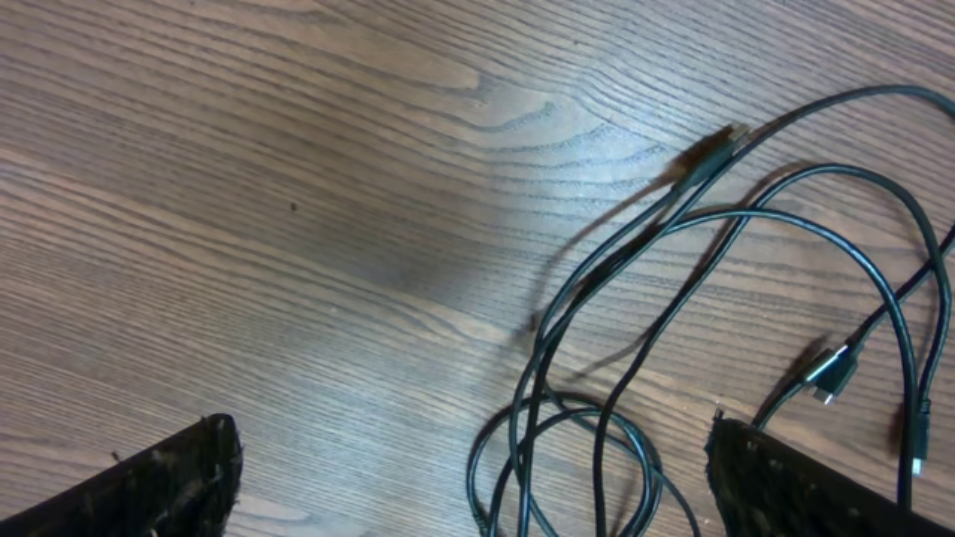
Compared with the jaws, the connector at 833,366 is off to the right.
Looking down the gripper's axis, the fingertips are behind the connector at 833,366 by 159 mm.
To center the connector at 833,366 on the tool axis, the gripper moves 210 mm to the right and 104 mm down.
